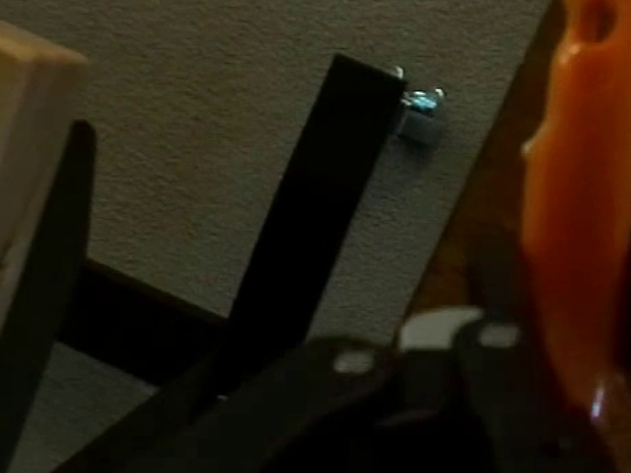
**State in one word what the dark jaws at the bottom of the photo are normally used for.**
Gripping

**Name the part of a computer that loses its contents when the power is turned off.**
RAM, the main memory

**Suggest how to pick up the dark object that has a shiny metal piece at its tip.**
By the bar, avoiding the metal end

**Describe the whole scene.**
A black bar with a shiny metal piece at its end lies on a grey textured surface, joined by another dark bar lower down. A glossy orange object stands on the right next to a brown area, and a pale, wood-like piece is at the left edge. Dark gripper parts fill the bottom of the dimly lit view.

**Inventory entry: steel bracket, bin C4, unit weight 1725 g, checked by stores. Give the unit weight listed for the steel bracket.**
The steel bracket's listed unit weight is 1725 g.

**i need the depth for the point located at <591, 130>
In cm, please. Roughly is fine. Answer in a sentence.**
The point located at <591, 130> sits about 15 centimeters away.

